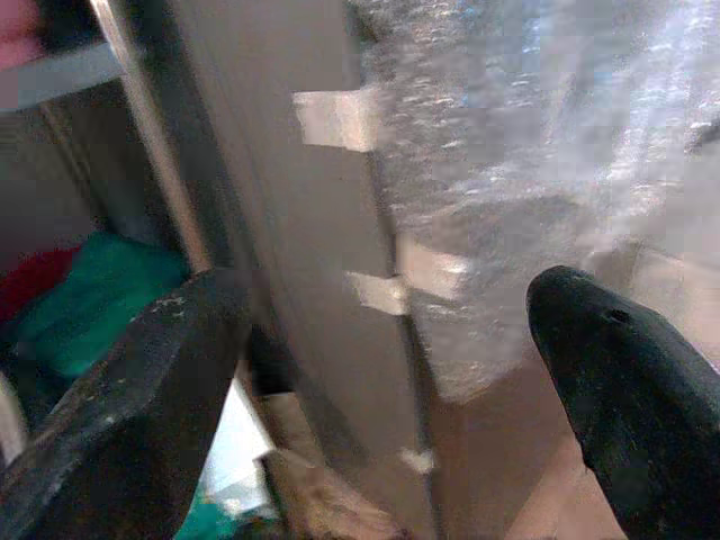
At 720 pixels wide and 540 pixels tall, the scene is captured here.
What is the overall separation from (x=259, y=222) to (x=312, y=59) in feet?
0.66

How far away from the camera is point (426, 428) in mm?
447

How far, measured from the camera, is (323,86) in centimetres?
27.5

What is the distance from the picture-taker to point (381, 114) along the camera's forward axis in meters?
0.24

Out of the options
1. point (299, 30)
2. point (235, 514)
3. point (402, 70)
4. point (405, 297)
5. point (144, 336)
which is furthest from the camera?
point (235, 514)

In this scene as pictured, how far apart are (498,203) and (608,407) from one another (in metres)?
0.19

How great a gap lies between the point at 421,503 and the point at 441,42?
55.5 cm

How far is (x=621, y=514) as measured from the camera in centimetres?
6.9

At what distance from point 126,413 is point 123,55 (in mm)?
359

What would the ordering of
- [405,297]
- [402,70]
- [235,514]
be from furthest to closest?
[235,514] → [405,297] → [402,70]

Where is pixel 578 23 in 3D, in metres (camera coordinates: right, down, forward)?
(0.109, -0.123, 0.230)

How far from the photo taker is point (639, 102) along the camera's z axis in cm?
27.9

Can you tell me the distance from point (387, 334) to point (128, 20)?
309mm

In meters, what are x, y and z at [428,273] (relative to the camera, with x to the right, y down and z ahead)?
(0.042, 0.004, 0.295)

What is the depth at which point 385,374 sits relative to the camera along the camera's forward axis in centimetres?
43.3

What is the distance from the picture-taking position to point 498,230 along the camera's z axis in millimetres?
265

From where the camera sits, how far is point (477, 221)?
253 millimetres

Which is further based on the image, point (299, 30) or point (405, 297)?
point (405, 297)

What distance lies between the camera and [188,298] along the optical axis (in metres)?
0.08

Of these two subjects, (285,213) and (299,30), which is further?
(285,213)

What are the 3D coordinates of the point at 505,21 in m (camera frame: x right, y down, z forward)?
(0.064, -0.110, 0.205)

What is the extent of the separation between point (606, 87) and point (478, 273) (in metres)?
0.13

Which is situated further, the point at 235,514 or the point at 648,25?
the point at 235,514
